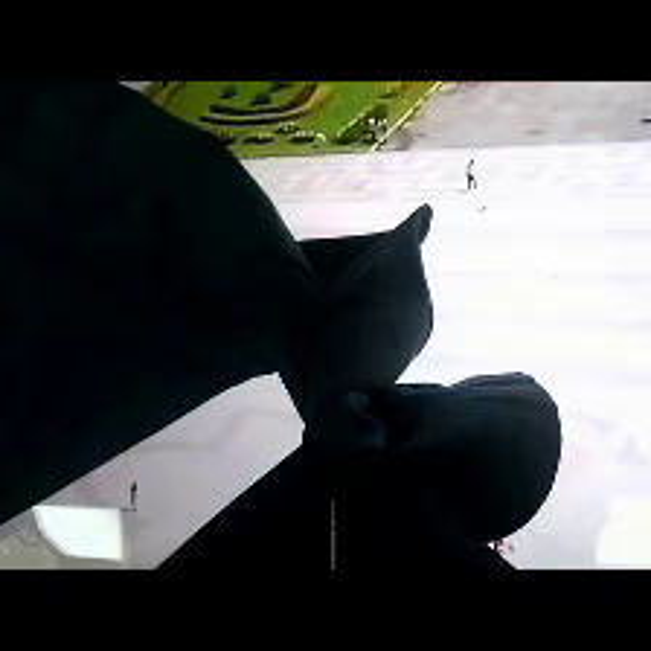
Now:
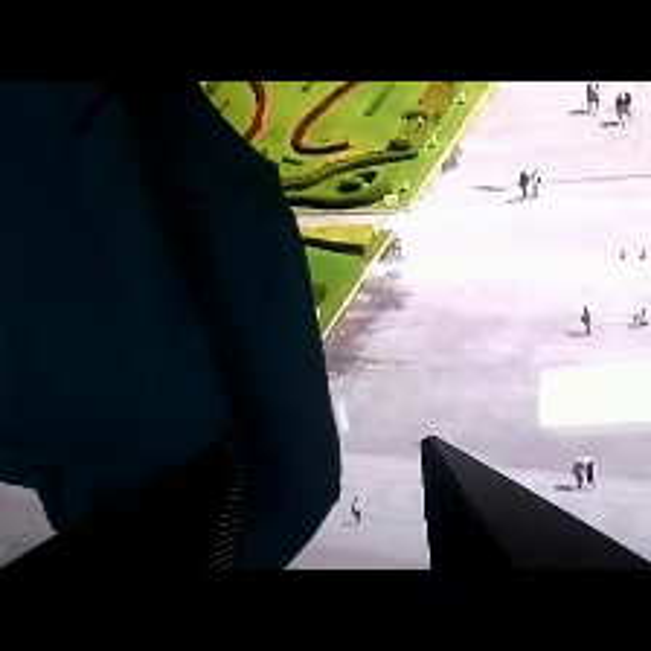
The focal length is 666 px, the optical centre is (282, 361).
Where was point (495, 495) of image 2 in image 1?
on the gripper
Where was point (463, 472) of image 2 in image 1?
on the gripper
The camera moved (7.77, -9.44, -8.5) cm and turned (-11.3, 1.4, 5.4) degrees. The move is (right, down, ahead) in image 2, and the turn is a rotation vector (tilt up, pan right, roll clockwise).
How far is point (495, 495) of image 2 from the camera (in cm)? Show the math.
Match in image 1: it moves with the camera, so can't triangulate
Depth by eye: about 13.4 cm
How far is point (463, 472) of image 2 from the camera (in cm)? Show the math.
Match in image 1: it moves with the camera, so can't triangulate
Depth by eye: about 15.1 cm
